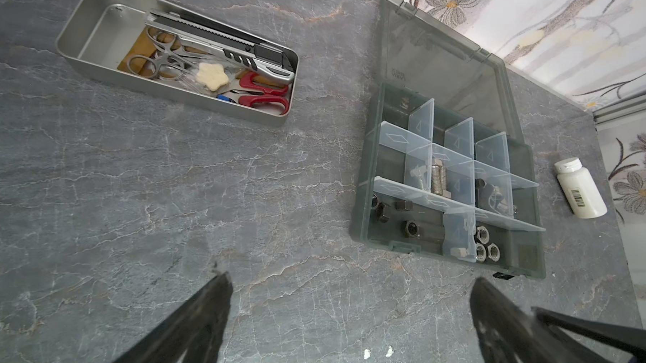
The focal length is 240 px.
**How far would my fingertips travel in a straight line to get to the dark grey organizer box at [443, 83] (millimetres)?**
404

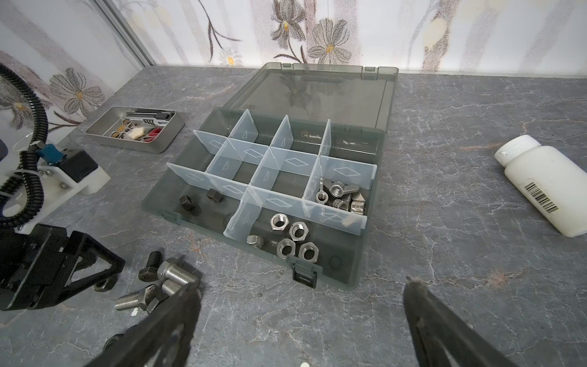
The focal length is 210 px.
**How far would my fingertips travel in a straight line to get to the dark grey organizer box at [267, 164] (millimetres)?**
219

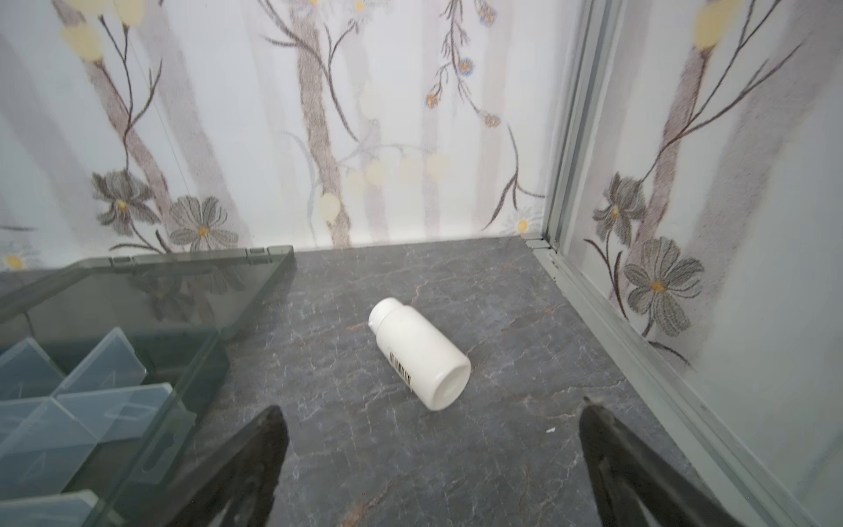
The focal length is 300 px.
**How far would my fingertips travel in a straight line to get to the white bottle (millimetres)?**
143

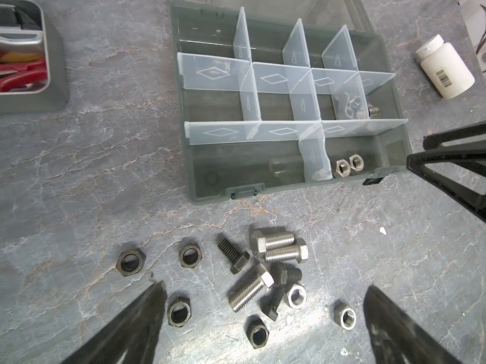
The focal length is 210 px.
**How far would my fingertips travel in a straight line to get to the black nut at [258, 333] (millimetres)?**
165

